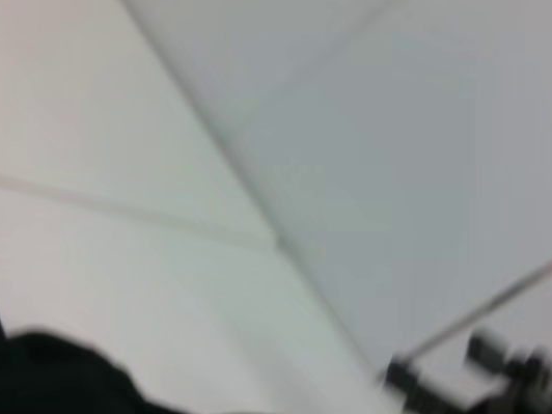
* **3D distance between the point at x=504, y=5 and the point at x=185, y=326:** 54.1 centimeters.
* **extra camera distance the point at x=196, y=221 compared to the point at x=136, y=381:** 25.6 centimeters.
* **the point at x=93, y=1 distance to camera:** 84.4 centimeters.
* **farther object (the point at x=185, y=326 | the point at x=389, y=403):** The point at x=389, y=403.
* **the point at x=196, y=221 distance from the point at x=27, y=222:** 25.0 centimeters.
